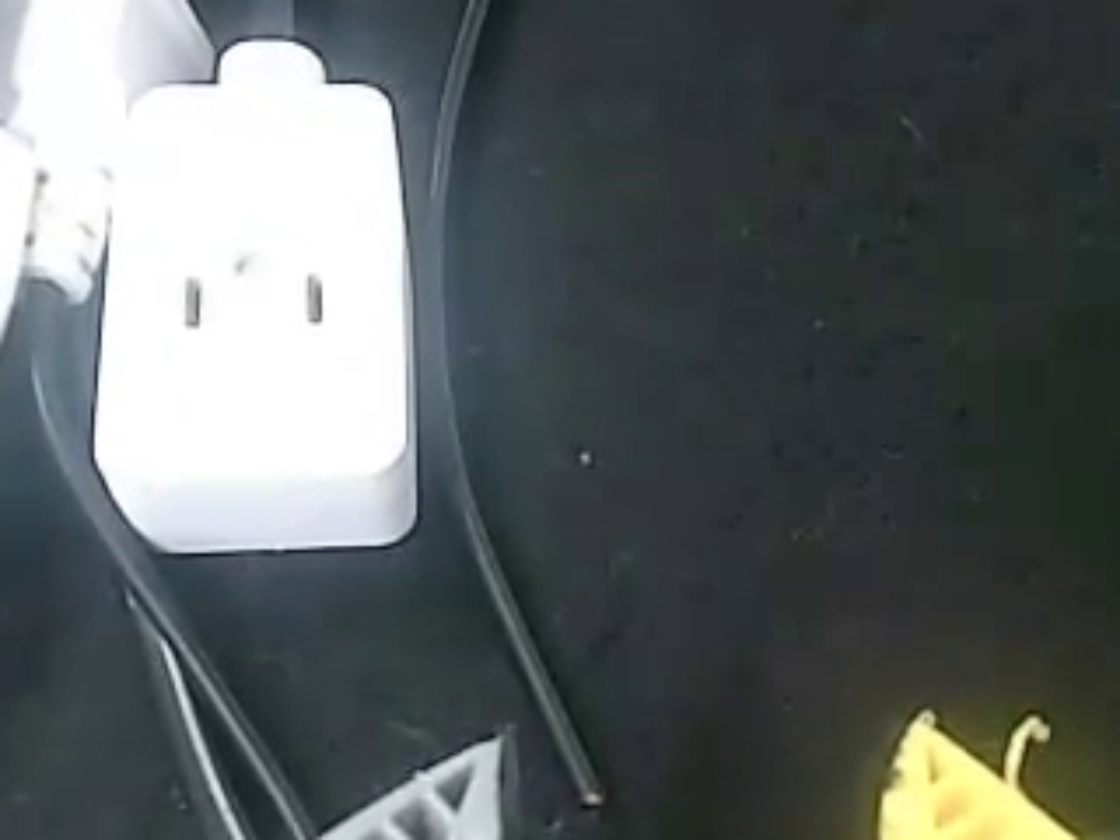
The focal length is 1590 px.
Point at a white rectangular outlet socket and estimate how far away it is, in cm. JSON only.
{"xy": [260, 309], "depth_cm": 16.3}
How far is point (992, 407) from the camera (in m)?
0.19
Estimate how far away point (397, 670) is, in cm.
17.5
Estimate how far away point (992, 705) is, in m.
0.18
